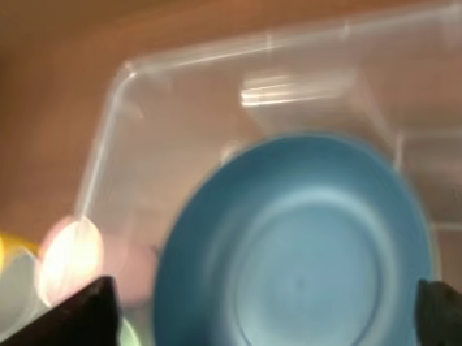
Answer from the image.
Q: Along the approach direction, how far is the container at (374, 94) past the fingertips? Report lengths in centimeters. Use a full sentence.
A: The along-axis distance from the fingertips to the container at (374, 94) works out to 19.8 centimeters.
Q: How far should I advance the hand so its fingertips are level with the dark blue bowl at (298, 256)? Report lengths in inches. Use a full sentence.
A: Counting only the direction the gripper points, the dark blue bowl at (298, 256) is ahead of the jaw tips by 7.6 inches.
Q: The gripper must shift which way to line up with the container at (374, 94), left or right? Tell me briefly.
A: The container at (374, 94) is positioned to the gripper's right.
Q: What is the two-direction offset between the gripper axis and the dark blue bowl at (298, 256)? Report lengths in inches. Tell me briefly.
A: Move 0.6 inches to the right and 5.8 inches down.
